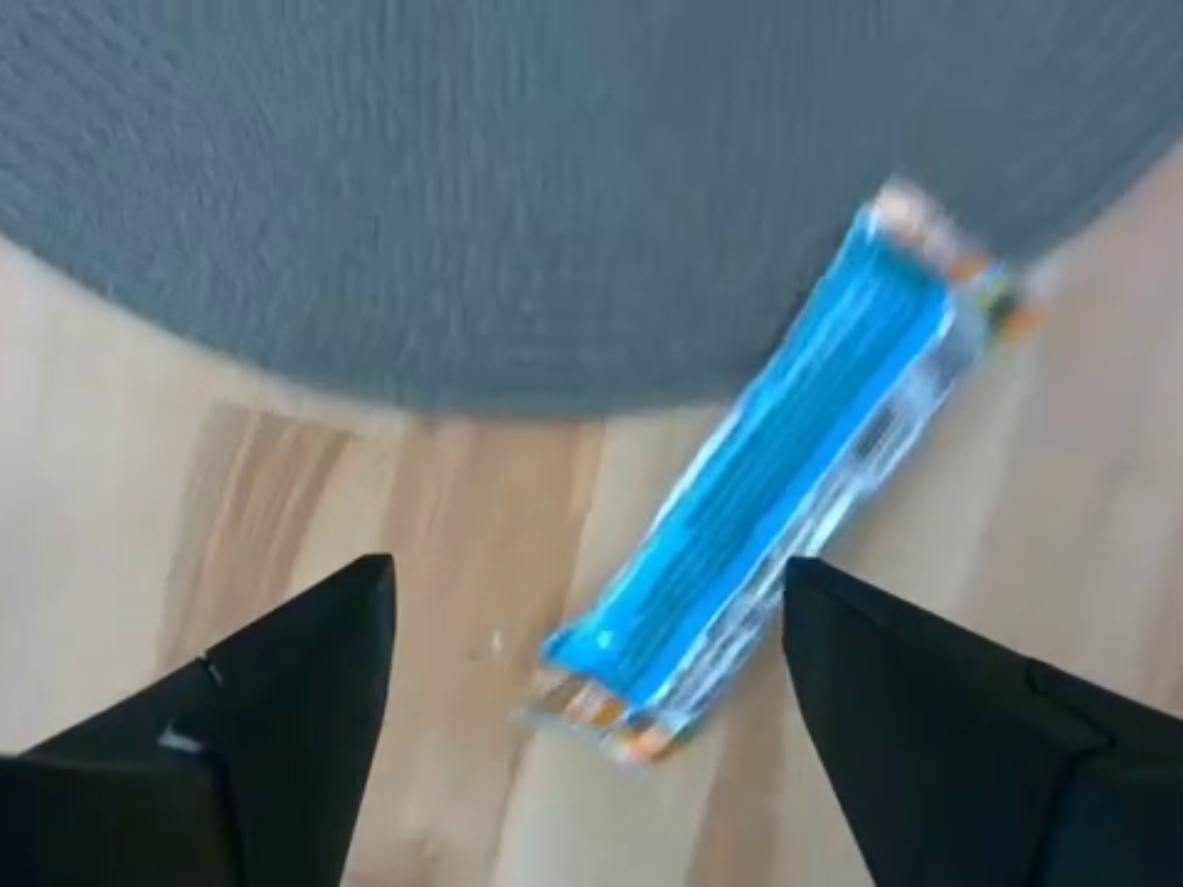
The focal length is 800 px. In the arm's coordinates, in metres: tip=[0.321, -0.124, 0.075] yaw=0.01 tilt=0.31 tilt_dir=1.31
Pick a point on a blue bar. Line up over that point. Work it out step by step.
Blue bar: at (770, 481)
Spot straight below the gripper: (537, 519)
Offset right in the image ≈ 0.048 m
Offset up in the image ≈ 0.010 m
Image right, in the arm's axes = (cos(yaw), sin(yaw)) = (cos(0.01), sin(0.01)) = (1.000, 0.010)
Image up, in the arm's axes = (-sin(yaw), cos(yaw)) = (-0.010, 1.000)
Move = offset right × image right + offset up × image up = 0.048 × (1.000, 0.010) + 0.010 × (-0.010, 1.000) = (0.048, 0.010) m
Target = tip + move = (0.321, -0.124) + (0.048, 0.010) = (0.369, -0.114) m
Length of the move = √(0.048² + 0.010²) = 0.049 m
Lined up before the move (within 0.02 m)? 0.049 ≥ 0.02, so no
